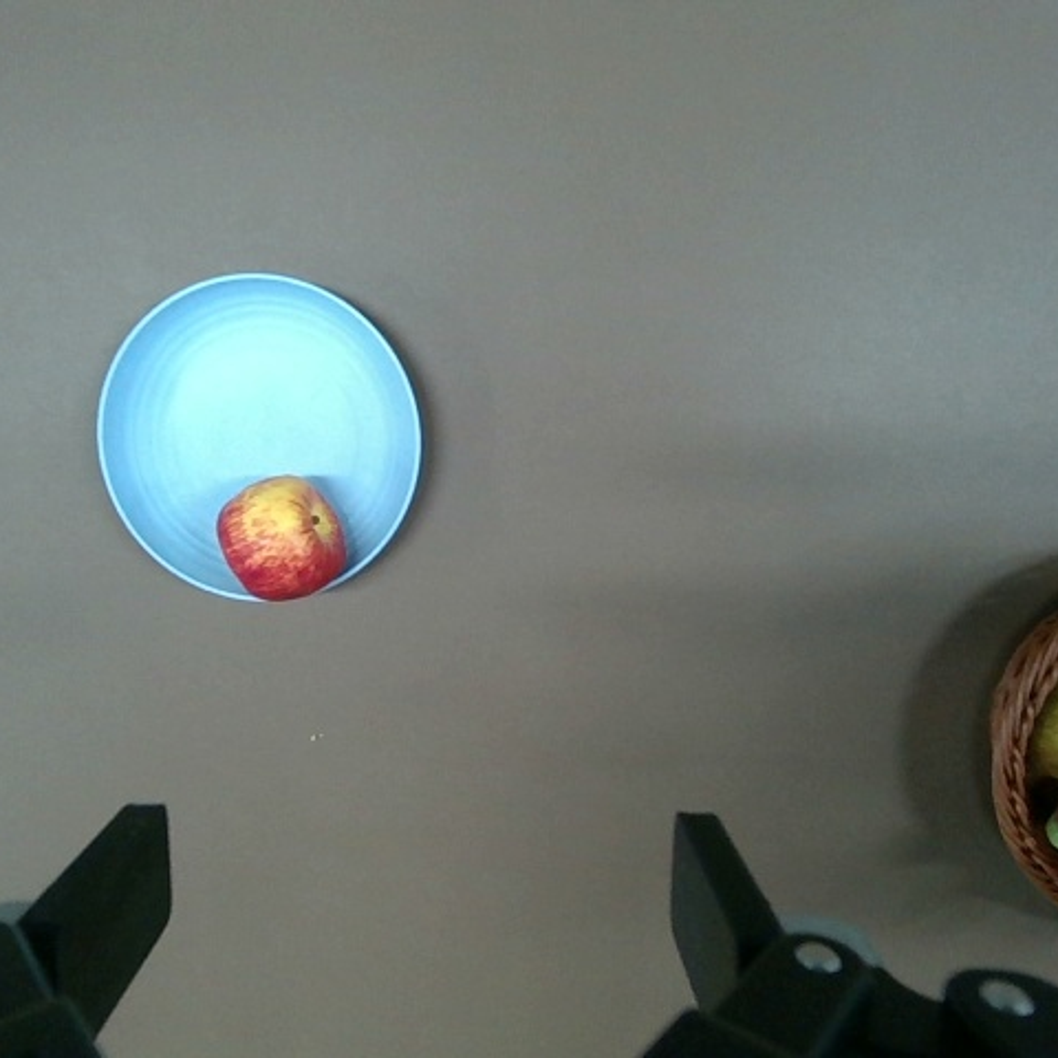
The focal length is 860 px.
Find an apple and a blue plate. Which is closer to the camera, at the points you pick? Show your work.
Apple: pixel (281, 534), depth ≈ 48.3 cm
Blue plate: pixel (245, 380), depth ≈ 53.3 cm
Compare the depths: 48.3 < 53.3
Closer: apple
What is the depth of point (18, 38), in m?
0.509
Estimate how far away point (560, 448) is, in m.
0.542
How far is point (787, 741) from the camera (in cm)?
57.1
